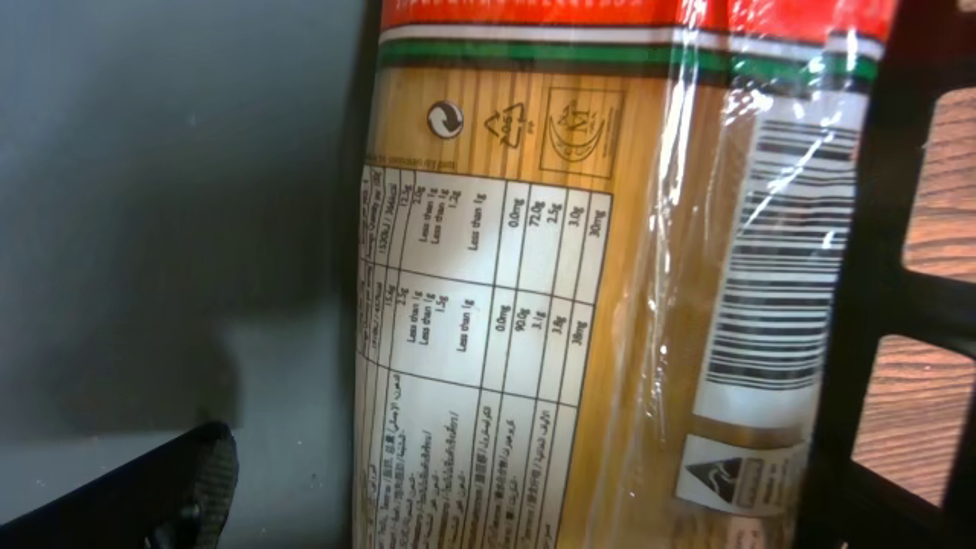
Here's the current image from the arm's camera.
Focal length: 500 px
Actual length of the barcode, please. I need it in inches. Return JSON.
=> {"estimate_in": 1.4}
